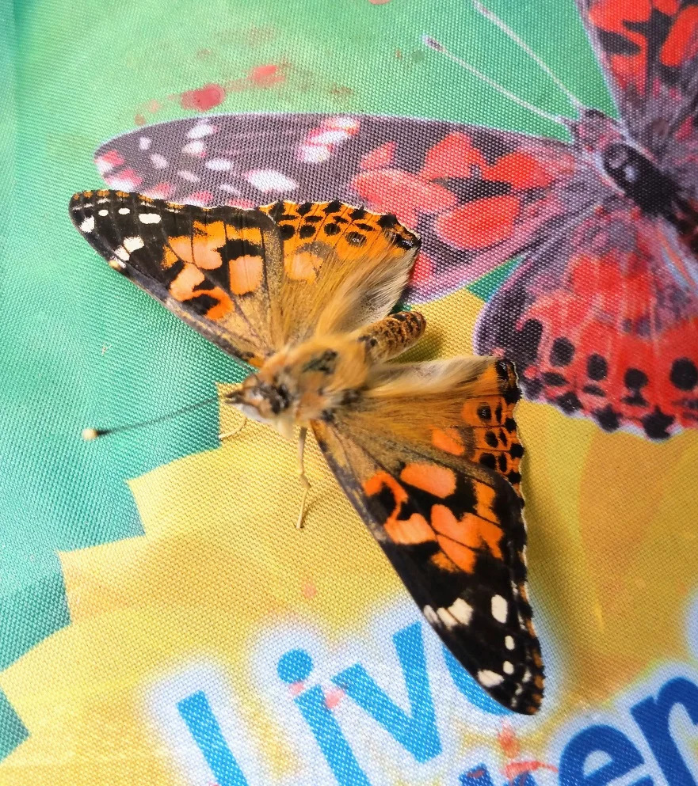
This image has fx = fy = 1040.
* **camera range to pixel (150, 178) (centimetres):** 10.3
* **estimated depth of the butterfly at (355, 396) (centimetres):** 9.2
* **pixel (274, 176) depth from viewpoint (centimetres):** 10.2
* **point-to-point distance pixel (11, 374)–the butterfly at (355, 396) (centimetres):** 3.3
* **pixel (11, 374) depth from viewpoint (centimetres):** 9.8
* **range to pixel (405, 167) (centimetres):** 10.1
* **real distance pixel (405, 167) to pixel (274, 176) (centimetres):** 1.3
